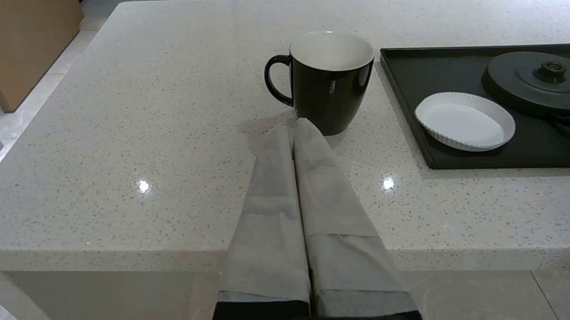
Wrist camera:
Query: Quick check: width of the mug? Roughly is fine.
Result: Something like 10 cm.
